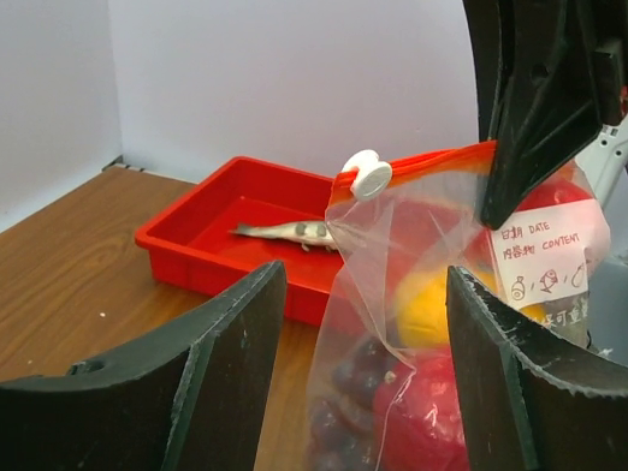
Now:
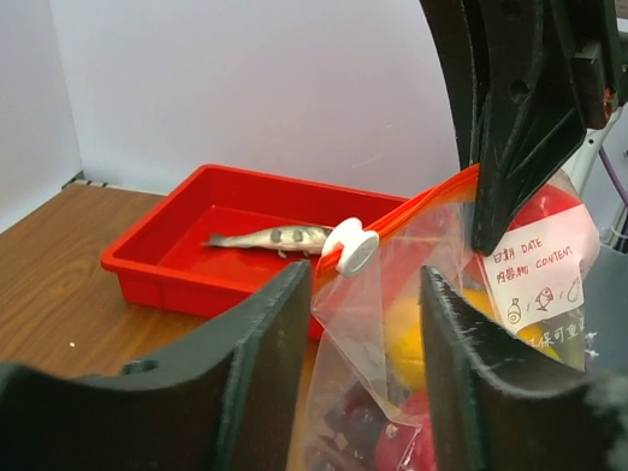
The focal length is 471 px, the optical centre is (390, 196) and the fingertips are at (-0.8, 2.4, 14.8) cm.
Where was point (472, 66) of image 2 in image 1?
[499, 49]
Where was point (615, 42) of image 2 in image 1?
out of view
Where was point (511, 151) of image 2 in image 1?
[527, 132]
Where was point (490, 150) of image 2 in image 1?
[507, 128]
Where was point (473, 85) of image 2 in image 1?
[498, 67]
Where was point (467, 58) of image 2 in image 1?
[496, 41]
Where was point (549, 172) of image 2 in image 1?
[562, 160]
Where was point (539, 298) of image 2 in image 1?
[544, 279]
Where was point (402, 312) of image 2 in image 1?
[410, 284]
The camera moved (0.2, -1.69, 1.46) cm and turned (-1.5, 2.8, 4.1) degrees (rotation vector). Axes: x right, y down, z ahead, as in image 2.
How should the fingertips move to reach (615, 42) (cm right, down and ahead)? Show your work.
Match in image 1: out of view, so can't triangulate
Depth: about 19.6 cm
Right of the camera: about 9.5 cm
Down from the camera: about -6.5 cm
Offset = (right, down, depth) - fingertips = (9.5, -6.5, 19.6) - (-0.8, 2.4, 14.8) = (10.3, -8.9, 4.8) cm
Would closing now pinch that exact spot? no
